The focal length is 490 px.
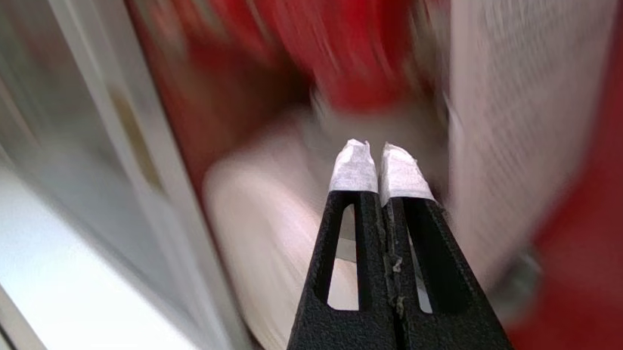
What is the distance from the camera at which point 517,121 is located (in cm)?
19.1

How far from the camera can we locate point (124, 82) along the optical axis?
1.121ft

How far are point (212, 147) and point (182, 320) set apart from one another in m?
0.31

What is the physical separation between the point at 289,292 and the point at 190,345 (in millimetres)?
277

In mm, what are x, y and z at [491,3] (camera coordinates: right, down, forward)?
(54, -52, 146)

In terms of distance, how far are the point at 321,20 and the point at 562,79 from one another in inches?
4.47

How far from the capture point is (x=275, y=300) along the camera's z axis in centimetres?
47.5

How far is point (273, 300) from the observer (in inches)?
18.78

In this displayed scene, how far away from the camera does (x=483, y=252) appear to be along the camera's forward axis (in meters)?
0.21

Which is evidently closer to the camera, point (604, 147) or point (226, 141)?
point (604, 147)

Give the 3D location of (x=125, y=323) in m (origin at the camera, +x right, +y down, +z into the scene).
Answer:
(-0.263, 0.210, 0.706)

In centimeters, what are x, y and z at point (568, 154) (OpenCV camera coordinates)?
(13.7, -1.1, 25.5)

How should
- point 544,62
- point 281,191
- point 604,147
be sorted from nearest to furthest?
point 544,62 < point 604,147 < point 281,191

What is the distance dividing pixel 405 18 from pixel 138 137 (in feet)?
0.75

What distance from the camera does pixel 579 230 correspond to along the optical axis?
0.34m

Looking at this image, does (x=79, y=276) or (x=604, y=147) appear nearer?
(x=604, y=147)

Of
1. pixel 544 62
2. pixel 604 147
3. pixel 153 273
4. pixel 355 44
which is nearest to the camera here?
pixel 544 62

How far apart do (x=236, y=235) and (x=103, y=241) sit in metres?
0.44

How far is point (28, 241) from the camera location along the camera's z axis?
91.9 centimetres

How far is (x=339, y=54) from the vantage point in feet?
0.79

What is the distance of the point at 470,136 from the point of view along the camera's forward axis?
0.540 ft

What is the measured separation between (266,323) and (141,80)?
281 mm

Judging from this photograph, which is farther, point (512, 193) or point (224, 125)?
point (224, 125)
